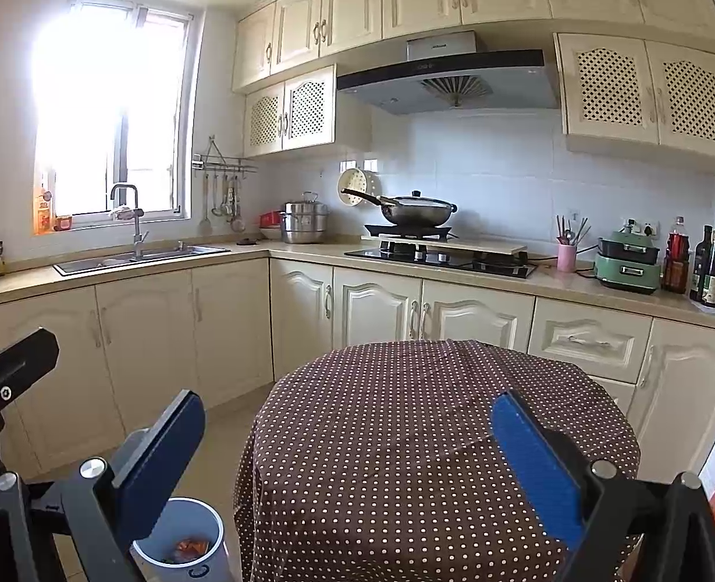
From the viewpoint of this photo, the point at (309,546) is 0.294 meters away.
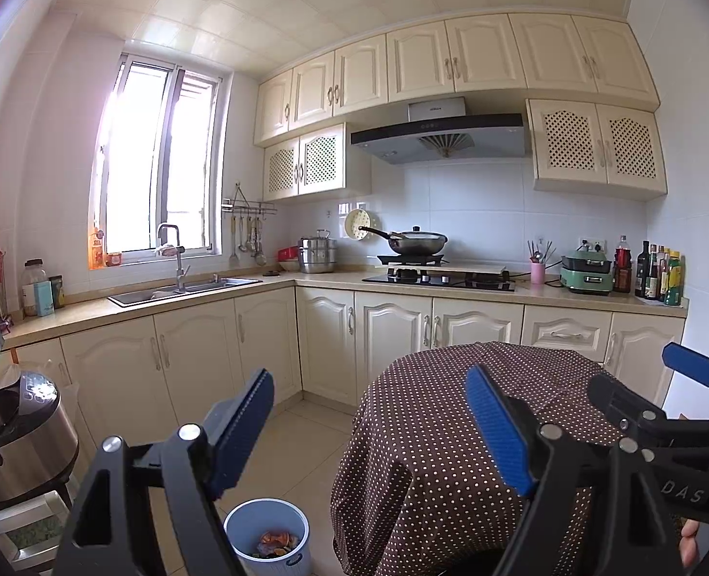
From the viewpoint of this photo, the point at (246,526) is 0.655 meters away.
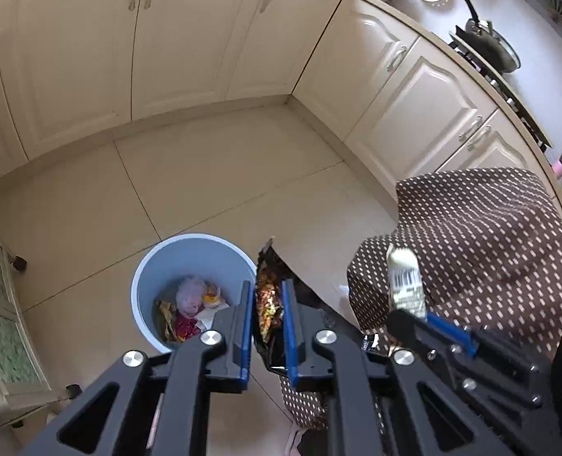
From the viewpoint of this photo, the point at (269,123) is 1.176 meters away.
